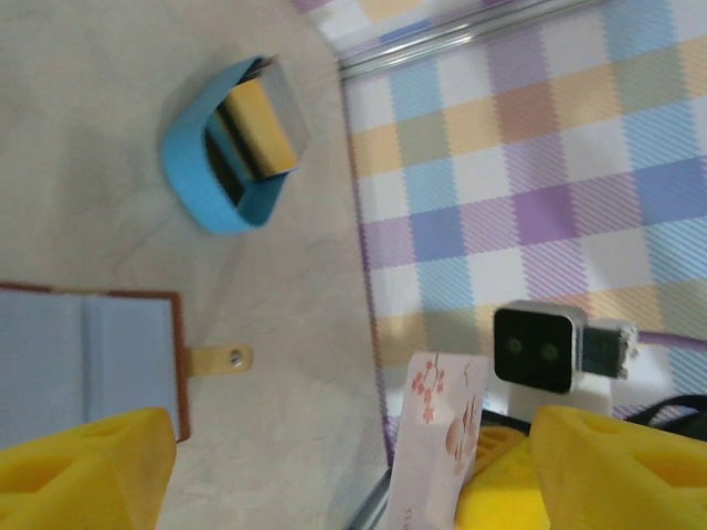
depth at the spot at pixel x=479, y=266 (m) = 0.74
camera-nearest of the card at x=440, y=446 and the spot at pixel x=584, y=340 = card at x=440, y=446
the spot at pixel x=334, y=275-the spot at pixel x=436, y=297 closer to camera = spot at pixel x=334, y=275
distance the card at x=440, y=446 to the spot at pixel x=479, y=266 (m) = 0.63
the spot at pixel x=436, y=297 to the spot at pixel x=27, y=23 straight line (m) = 0.65
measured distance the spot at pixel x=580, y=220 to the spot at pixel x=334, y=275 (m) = 0.41
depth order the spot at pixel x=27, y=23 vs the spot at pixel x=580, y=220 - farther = spot at pixel x=580, y=220
